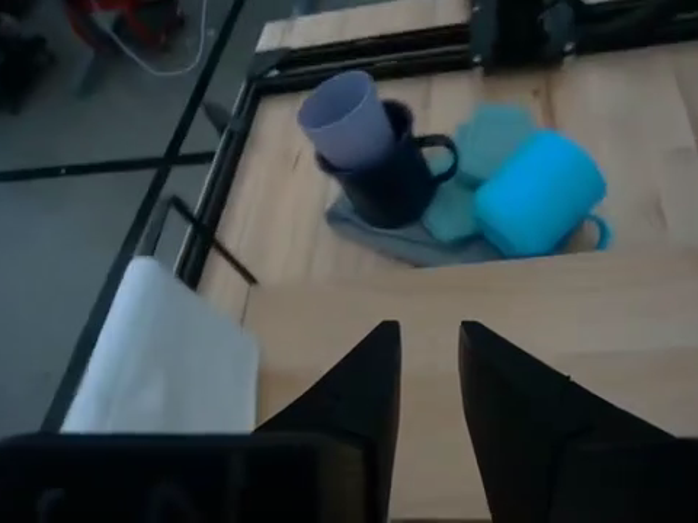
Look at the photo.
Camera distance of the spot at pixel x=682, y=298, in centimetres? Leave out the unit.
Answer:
33.5
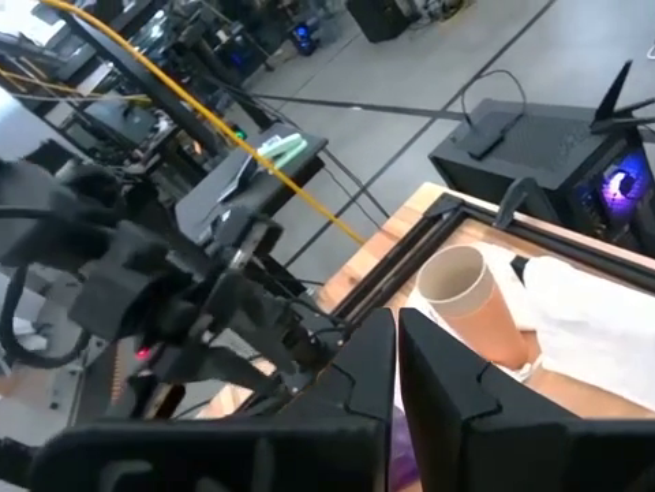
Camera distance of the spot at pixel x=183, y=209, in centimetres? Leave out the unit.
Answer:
144.5
